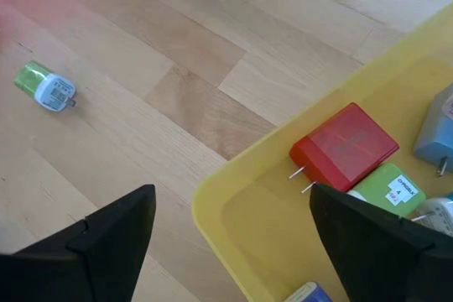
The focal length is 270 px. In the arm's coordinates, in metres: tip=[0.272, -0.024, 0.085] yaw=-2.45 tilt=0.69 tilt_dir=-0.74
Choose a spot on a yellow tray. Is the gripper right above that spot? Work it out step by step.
Yellow tray: at (229, 209)
Going straight down, the gripper lands at: (241, 219)
Gap right in the image ~ -0.009 m
Gap up in the image ~ 0.008 m
Image right, in the arm's axes = (cos(yaw), sin(yaw)) = (cos(-2.45), sin(-2.45)) = (-0.770, -0.638)
Image up, in the arm's axes = (-sin(yaw), cos(yaw)) = (0.638, -0.770)
Move = gap right * image right + gap up * image up = -0.009 * (-0.770, -0.638) + 0.008 * (0.638, -0.770) = (0.012, 0.000) m
Goal = tip + move = (0.272, -0.024) + (0.012, 0.000) = (0.284, -0.024) m
Length of the move = sqrt(0.012**2 + 0.000**2) = 0.012 m
Lined up (within 0.02 m)? 0.012 < 0.02, so yes
